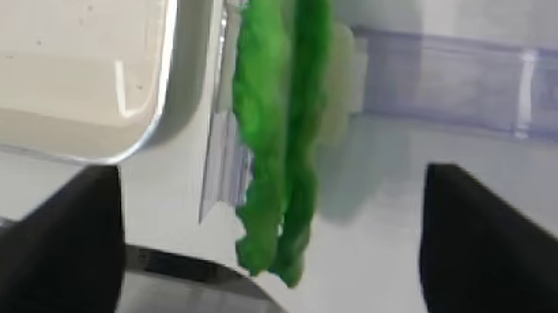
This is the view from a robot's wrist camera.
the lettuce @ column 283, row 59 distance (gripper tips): 3.2 centimetres.
